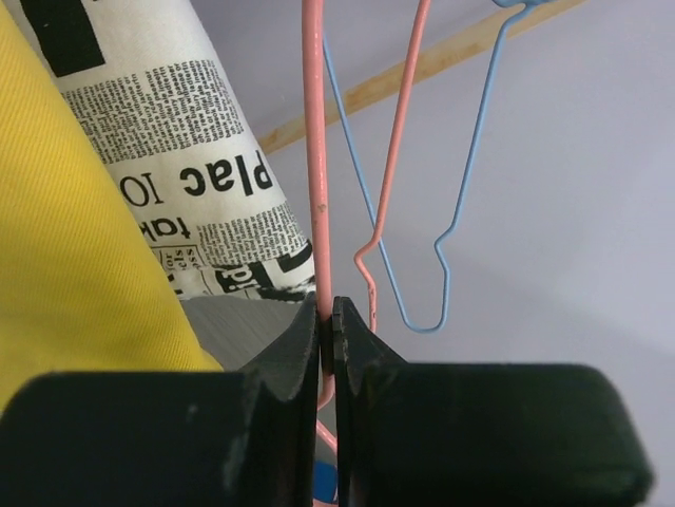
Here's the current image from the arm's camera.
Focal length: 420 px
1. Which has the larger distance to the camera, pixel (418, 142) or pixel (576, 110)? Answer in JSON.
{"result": "pixel (418, 142)"}
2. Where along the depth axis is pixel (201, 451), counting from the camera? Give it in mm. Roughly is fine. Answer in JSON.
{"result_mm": 30}
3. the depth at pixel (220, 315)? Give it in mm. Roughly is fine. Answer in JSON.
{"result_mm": 589}
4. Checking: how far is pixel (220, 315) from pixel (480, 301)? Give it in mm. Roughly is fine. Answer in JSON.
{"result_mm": 376}
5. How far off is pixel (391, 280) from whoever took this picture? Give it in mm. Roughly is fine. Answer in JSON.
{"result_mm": 632}
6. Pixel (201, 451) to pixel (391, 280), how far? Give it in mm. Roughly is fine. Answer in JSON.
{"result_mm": 609}
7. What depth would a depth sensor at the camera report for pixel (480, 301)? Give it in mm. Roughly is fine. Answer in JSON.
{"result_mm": 606}
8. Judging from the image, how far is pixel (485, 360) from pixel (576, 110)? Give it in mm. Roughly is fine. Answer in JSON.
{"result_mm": 412}
